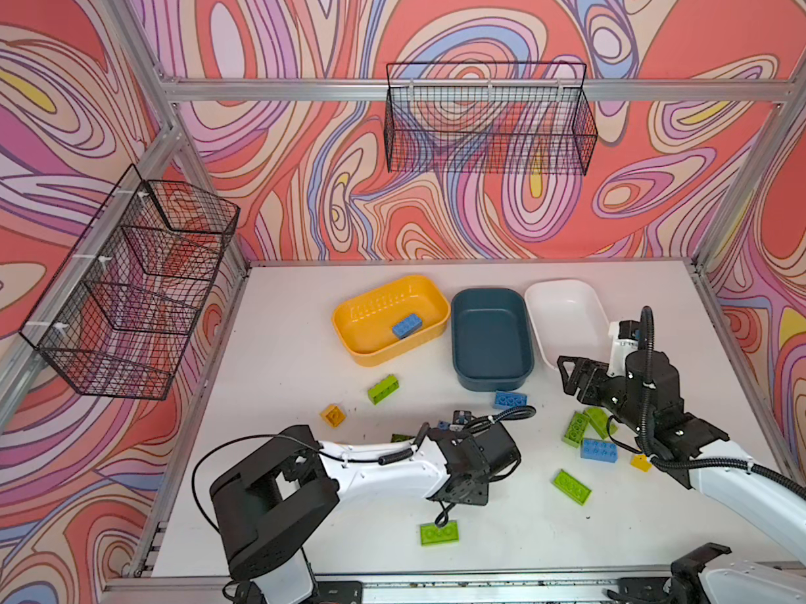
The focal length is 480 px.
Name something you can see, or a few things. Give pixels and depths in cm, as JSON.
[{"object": "green lego", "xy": [577, 490], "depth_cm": 86.3}]
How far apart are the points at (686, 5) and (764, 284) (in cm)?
58.1
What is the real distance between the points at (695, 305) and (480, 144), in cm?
65.0
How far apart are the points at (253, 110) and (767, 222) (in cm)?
111.9
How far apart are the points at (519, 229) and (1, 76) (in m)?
0.97
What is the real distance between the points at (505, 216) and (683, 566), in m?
0.81
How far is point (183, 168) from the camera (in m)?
1.03
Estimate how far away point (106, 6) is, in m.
0.79
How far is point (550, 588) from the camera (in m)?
0.77
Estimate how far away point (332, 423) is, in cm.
94.1
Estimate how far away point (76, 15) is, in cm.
75.4
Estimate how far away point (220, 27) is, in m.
0.86
